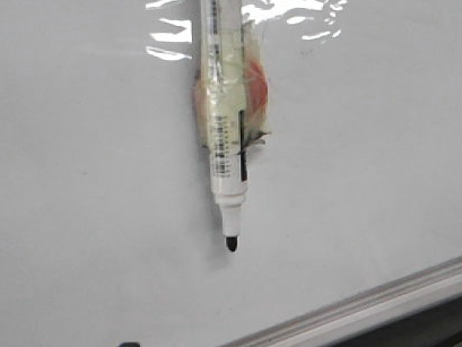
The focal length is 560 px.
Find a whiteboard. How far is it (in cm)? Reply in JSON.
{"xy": [450, 147], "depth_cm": 26.3}
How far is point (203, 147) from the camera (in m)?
0.231
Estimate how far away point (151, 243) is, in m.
0.243
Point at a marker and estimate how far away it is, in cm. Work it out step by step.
Location: (221, 113)
Endpoints: (203, 114), (244, 114)
Span in the image = 244 − 203 = 41 px
Real span ≈ 1.6 cm
Depth = focal length × real span / span in the image = 560 × 1.6 / 41 = 21.9 cm
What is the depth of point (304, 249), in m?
0.259
